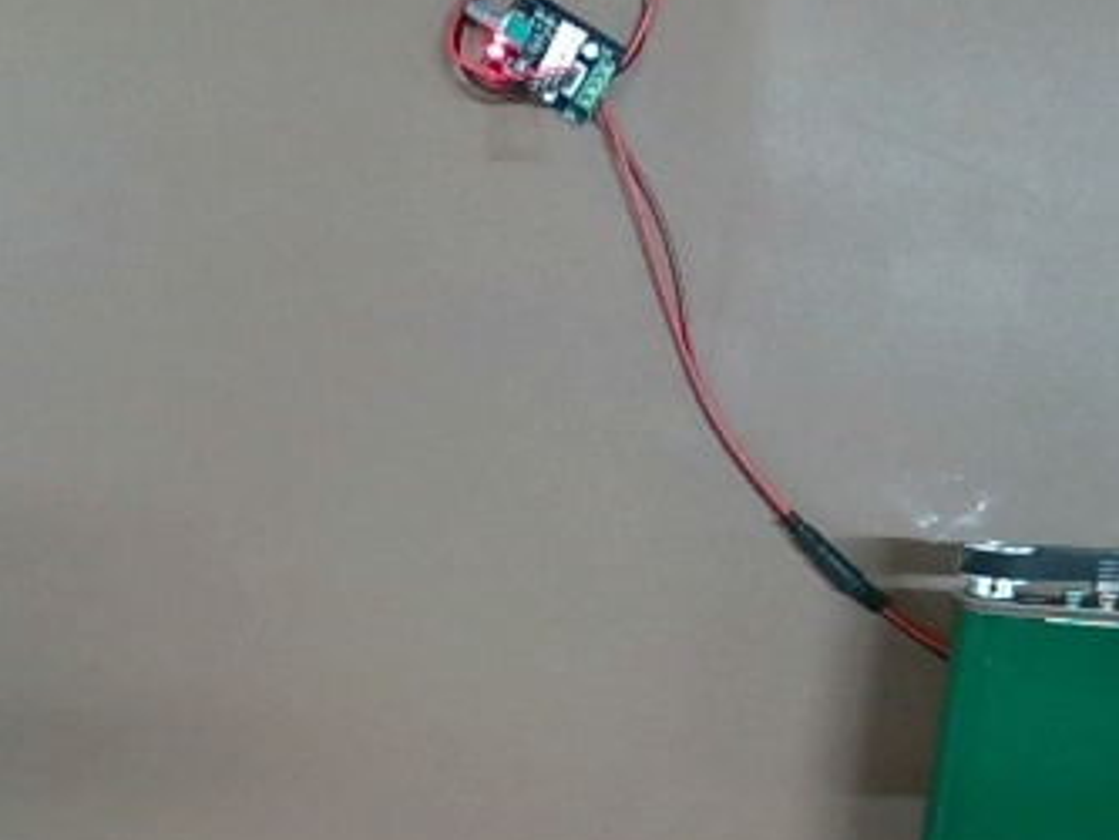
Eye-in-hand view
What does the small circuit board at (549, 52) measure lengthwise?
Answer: 2.0 in.
